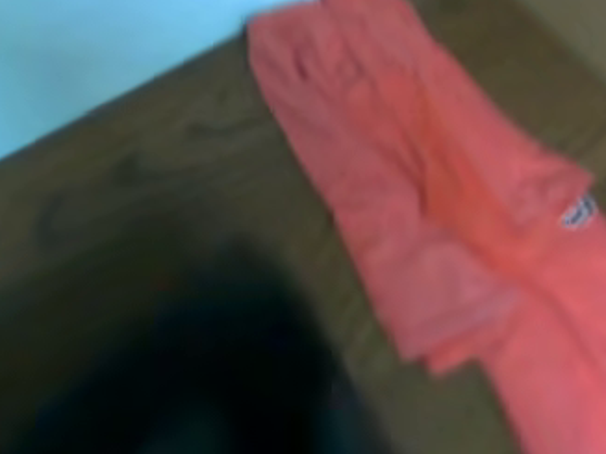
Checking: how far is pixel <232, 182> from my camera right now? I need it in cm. 54.7
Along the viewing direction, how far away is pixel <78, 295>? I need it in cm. 49.5
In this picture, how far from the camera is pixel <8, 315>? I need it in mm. 485
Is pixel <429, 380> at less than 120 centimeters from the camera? Yes.
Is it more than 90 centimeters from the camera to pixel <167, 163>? No.
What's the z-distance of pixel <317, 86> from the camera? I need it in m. 0.569
